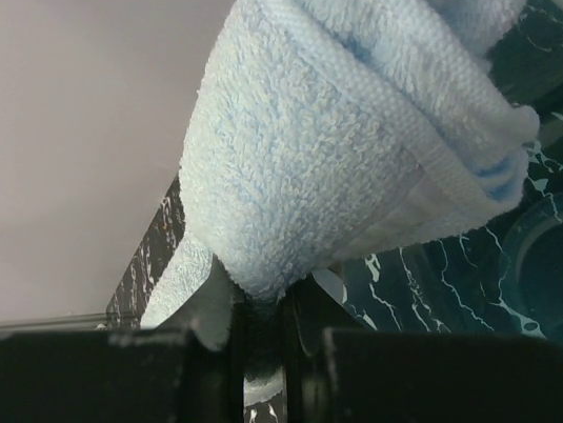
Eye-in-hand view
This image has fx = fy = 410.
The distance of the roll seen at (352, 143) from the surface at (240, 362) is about 2.0 inches.
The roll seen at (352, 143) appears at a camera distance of 3.6 inches.
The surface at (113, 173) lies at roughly 26.5 inches from the camera.
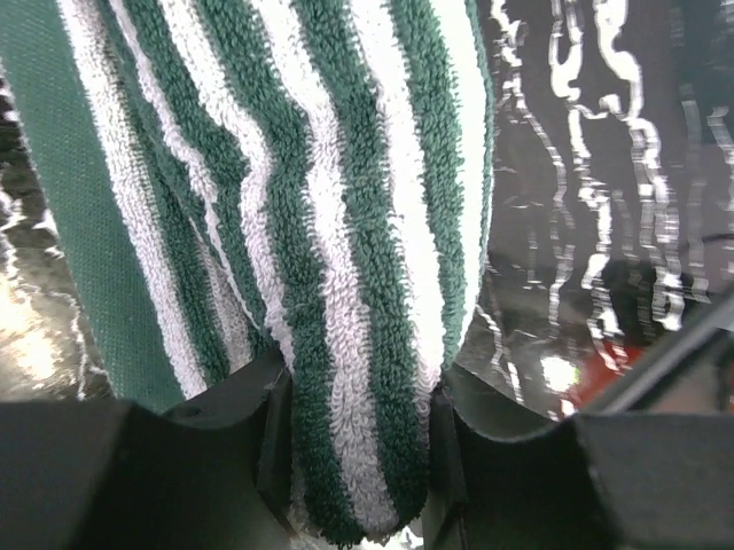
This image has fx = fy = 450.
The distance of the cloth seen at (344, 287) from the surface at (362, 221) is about 0.5 inches.
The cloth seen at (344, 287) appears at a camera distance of 3.4 inches.
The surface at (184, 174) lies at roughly 3.9 inches from the camera.
